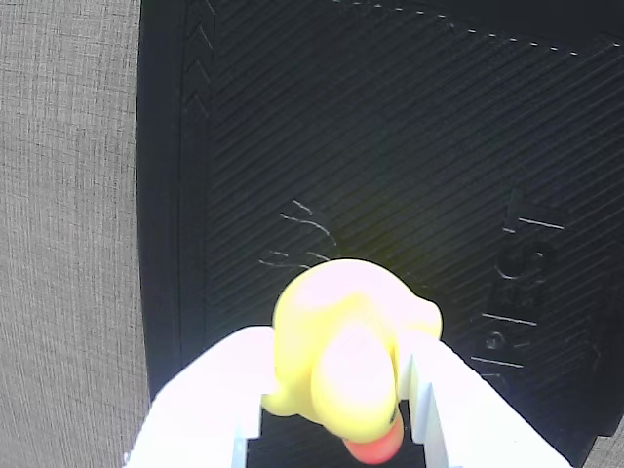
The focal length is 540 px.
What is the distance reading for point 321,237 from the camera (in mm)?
126

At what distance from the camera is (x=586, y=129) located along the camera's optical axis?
10.5 cm

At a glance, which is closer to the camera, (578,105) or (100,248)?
(578,105)

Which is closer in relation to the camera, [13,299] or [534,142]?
[534,142]

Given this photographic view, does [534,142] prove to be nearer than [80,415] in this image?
Yes

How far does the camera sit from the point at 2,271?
0.155m

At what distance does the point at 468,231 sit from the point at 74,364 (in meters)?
0.146

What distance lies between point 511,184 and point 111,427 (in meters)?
0.172

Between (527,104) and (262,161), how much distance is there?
0.060 meters

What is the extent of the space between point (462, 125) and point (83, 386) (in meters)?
0.163

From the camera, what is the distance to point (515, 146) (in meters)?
0.110

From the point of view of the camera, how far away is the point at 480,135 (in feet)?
0.360

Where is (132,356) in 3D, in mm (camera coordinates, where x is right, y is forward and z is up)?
(-72, 159, -41)

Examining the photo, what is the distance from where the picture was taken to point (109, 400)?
17.2cm

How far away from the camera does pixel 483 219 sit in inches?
4.65

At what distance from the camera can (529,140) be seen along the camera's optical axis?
0.356 feet

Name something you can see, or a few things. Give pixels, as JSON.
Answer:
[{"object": "duck", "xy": [341, 362]}]

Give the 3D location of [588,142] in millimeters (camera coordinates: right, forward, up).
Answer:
(52, 106, 19)
